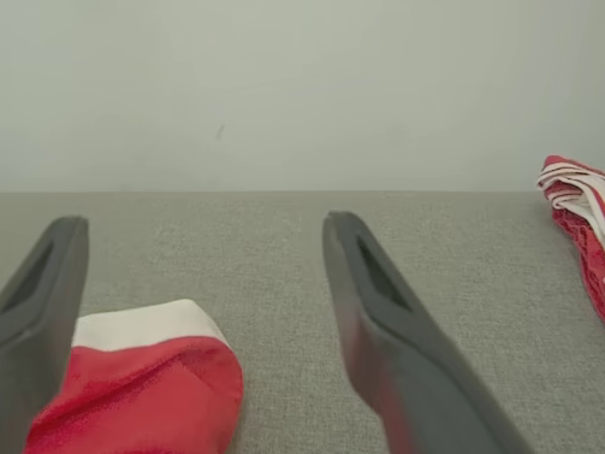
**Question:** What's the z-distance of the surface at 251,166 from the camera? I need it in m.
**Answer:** 0.655 m.

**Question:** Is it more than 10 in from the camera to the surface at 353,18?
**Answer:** Yep.

